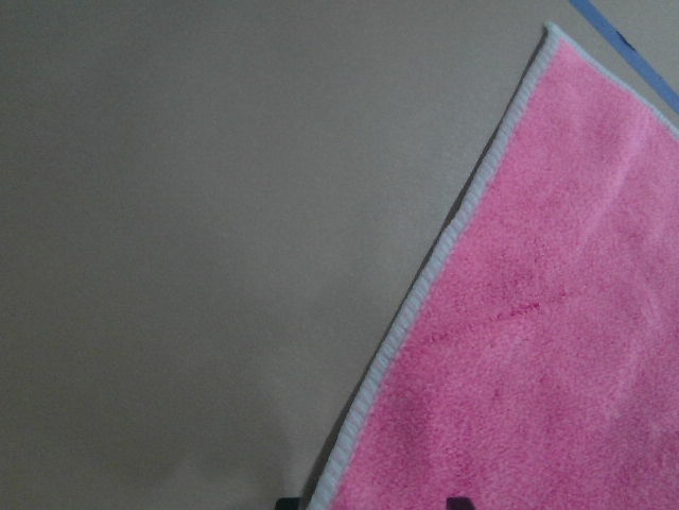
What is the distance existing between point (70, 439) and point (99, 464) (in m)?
0.011

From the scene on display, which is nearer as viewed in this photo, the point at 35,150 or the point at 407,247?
the point at 35,150

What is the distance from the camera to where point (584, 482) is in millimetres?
200

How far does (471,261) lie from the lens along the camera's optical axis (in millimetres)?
197

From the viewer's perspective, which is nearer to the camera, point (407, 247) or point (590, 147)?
point (407, 247)

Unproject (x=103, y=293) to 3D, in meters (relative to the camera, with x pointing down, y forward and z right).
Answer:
(0.011, 0.153, -0.074)

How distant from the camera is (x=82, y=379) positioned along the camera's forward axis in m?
0.148

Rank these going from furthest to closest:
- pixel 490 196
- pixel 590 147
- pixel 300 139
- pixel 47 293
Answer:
pixel 590 147 > pixel 490 196 > pixel 300 139 > pixel 47 293

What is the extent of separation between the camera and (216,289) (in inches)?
6.50

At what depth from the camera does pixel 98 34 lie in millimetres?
163

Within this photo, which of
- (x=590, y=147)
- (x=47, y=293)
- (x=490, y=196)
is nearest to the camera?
(x=47, y=293)

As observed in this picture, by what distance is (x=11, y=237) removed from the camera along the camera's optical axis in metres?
0.147

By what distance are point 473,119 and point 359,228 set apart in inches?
2.88

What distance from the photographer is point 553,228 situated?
0.695 feet

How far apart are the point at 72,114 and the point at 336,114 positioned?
0.297ft

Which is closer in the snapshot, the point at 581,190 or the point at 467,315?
the point at 467,315

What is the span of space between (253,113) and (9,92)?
0.249 ft

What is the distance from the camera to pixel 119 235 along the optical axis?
0.157 metres

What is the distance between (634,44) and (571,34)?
42 mm

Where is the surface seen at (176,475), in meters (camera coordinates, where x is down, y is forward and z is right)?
(0.068, 0.153, -0.051)

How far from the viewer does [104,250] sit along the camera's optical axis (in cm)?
15.5

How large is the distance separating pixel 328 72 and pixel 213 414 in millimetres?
131

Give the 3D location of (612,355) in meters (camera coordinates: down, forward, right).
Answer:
(0.043, 0.213, 0.118)
